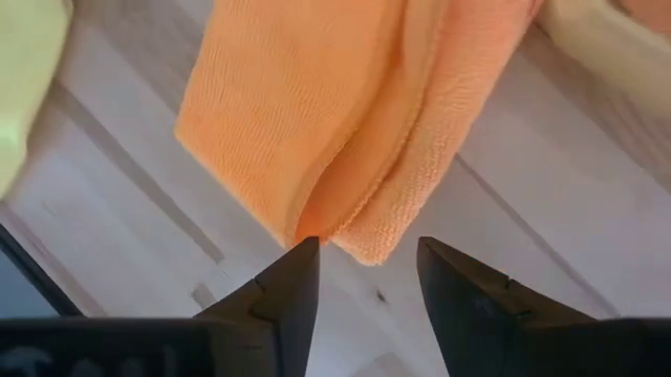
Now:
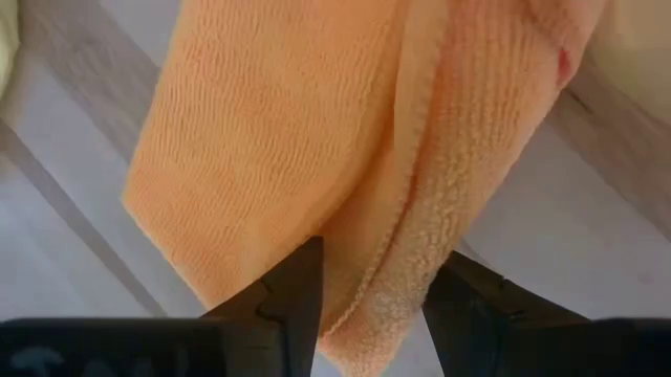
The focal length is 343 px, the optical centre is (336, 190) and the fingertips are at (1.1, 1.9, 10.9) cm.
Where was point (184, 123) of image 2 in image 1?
[227, 67]
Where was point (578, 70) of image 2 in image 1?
[543, 1]
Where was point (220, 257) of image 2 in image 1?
[261, 174]
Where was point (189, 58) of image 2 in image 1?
[230, 11]
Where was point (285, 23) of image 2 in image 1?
out of view
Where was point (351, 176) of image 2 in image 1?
[366, 97]
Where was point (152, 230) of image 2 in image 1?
[201, 155]
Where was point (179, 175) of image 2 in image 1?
[223, 110]
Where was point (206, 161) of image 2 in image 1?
[245, 98]
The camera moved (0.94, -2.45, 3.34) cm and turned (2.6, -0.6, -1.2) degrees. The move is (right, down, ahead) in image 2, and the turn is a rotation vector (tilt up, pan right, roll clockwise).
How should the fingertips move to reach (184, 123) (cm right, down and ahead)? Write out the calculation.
In image 1: (227, 67)
Lens distortion: small
Without the rotation = (227, 67) rotated by (-2.6, 0.6, 1.2) degrees = (235, 82)
Shift in x = 235 - 184 = 51 px
Pixels from centre = 235 - 336 = -101 px
Depth = (focal length * move right - pixels from centre * move ahead) / shift = (343 * 0.94 - (-101) * 3.34) / 51 = (322.42 - (-337.34)) / 51 = 659.76 / 51 = 12.9 cm
Right of the camera = (x - centre x) * depth / focal length = (184 - 336) * 12.9 / 343 = -5.7 cm
Down from the camera = (y - centre y) * depth / focal length = (123 - 190) * 12.9 / 343 = -2.5 cm
Offset = (right, down, depth) - fingertips = (-5.7, -2.5, 12.9) - (1.1, 1.9, 10.9) = (-6.8, -4.4, 2.0) cm
Would the fingertips close on that exact spot? no
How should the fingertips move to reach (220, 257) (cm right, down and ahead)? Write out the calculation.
In image 1: (261, 174)
Lens distortion: small
Without the rotation = (261, 174) rotated by (-2.6, 0.6, 1.2) degrees = (265, 188)
Shift in y = 188 - 257 = -69 px
Pixels from centre = 188 - 190 = -2 px
Depth = (focal length * move down - pixels from centre * move ahead) / shift = (343 * (-2.45) - (-2) * 3.34) / (-69) = (-840.35 - (-6.68)) / (-69) = -833.67 / (-69) = 12.1 cm
Right of the camera = (x - centre x) * depth / focal length = (220 - 336) * 12.1 / 343 = -4.1 cm
Down from the camera = (y - centre y) * depth / focal length = (257 - 190) * 12.1 / 343 = 2.4 cm
Offset = (right, down, depth) - fingertips = (-4.1, 2.4, 12.1) - (1.1, 1.9, 10.9) = (-5.2, 0.5, 1.2) cm
Would the fingertips close on that exact spot? no
